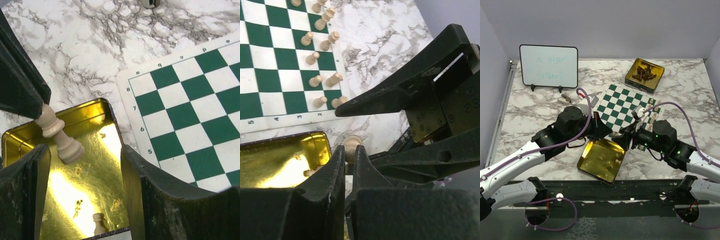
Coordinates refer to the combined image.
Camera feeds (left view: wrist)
Operator: From the wrist camera, does the gold tin seen at (79,187) show up left or right of the gripper?
Robot: Left.
Operator: The board seen at (224,95) sits on which side of the fingers, left or right?
Robot: Right.
Operator: How far must you still advance to be level with the gold tin seen at (79,187)?
Robot: Approximately 1.8 inches.
Operator: Sideways adjustment for the cream pawn seen at (57,133)?
Robot: 0.6 inches to the left.
Operator: What's the remaining forward stroke to the board seen at (224,95)?
Robot: Approximately 5.8 inches.
